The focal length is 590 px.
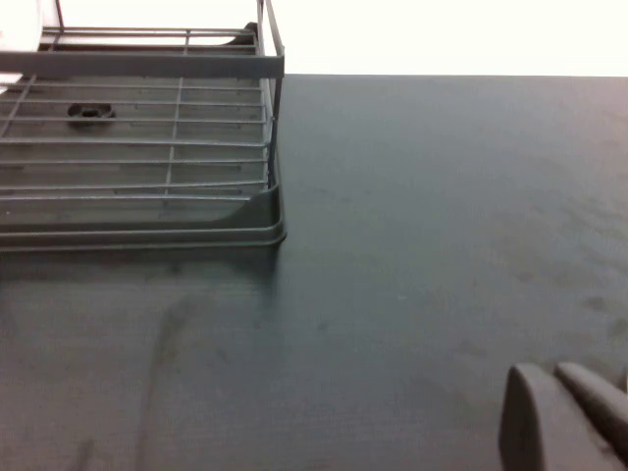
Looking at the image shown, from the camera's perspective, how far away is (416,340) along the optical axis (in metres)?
0.353

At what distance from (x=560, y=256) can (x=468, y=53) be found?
33.8 centimetres

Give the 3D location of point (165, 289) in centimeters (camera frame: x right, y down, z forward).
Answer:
(-9.0, 2.5, 36.4)

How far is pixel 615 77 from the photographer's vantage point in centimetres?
68.2

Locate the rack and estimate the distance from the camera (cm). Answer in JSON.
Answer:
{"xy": [146, 147], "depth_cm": 47.9}

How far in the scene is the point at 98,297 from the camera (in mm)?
353

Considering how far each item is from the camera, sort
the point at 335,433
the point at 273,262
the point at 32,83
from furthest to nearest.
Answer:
1. the point at 32,83
2. the point at 273,262
3. the point at 335,433

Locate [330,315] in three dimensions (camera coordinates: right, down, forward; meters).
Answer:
(0.011, 0.041, 0.362)

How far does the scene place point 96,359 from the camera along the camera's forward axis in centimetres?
32.2

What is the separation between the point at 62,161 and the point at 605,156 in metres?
0.458

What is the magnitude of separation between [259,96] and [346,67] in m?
0.145

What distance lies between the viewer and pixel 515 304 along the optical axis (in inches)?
15.14

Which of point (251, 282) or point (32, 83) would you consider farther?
point (32, 83)

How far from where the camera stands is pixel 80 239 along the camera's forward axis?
15.25 inches

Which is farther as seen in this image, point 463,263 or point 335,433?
point 463,263

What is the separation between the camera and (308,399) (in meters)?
0.316

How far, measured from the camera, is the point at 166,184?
0.430 meters

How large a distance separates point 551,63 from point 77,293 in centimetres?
58.6
